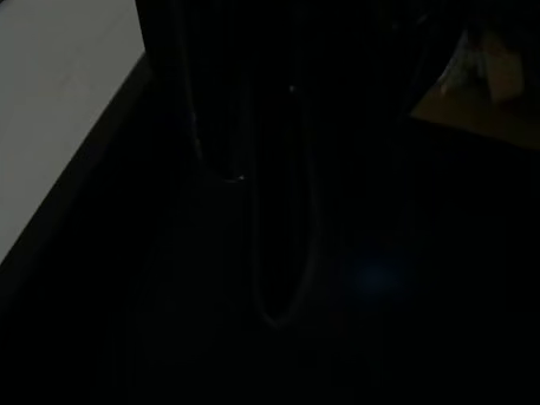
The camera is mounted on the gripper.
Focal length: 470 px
how far apart the surface at [479, 86] and the surface at [438, 116]
(in cm) Just the number.
7.6

The surface at [479, 86] or the surface at [80, 137], which one's closer?
surface at [80, 137]

distance the surface at [507, 41] and the surface at [73, 165]
(in cm) Just the number.
57.3

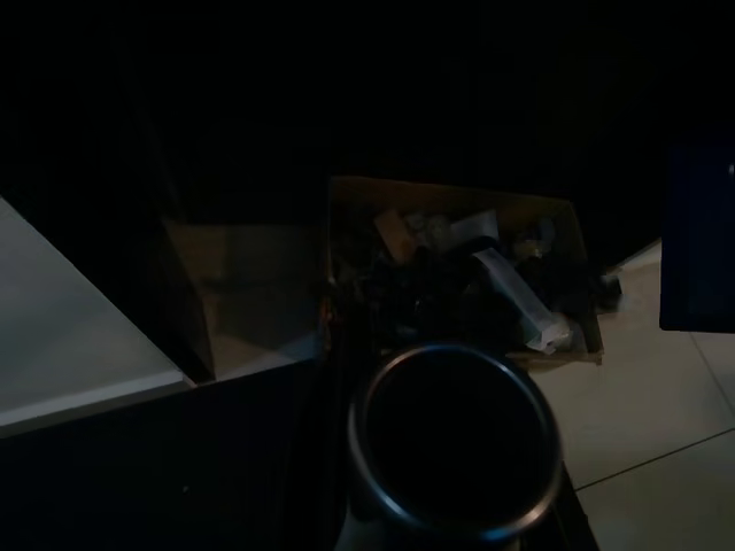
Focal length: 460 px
how far apart the surface at [633, 410] and the surface at [83, 278]
(in cm) Just the number.
85.5

The surface at [184, 491] or the surface at [633, 410], which one's closer?
surface at [184, 491]

distance the surface at [679, 447] and the surface at [184, 491]
(in cm) Just the number.
81.3

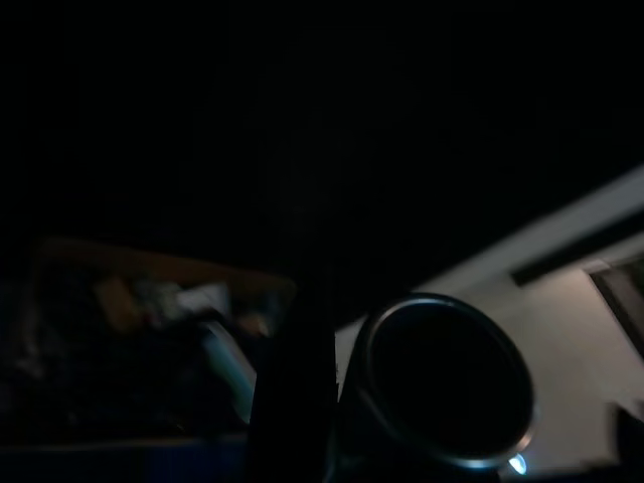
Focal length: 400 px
how far apart the surface at [199, 327] and the surface at [146, 283]
(in cm) Just the number.
11.9

The surface at [366, 395] or the surface at [146, 283], which one's closer?
surface at [366, 395]

distance the surface at [366, 395] and the surface at [18, 360]
(in cm) Just the number.
65.6

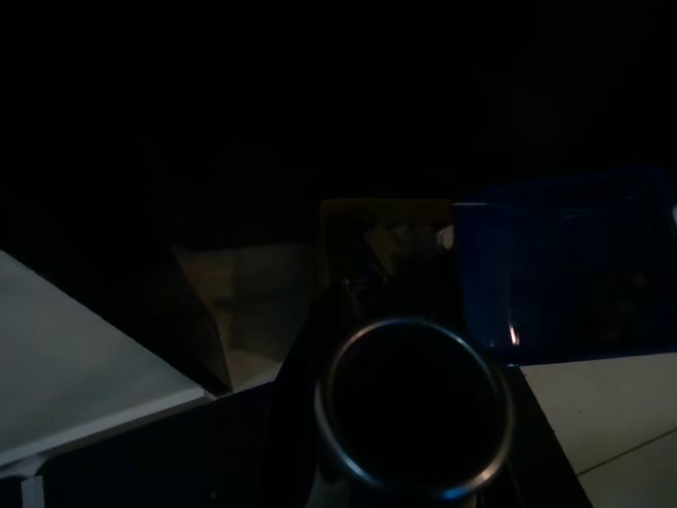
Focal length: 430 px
how far apart the surface at [40, 308] and the surface at [619, 468]
(in cm) Just the number.
87.3

The surface at [40, 308] or the surface at [176, 406], which one's closer?
surface at [40, 308]

distance the surface at [43, 443] and the surface at [230, 355]
(in cm) Just the number.
29.9

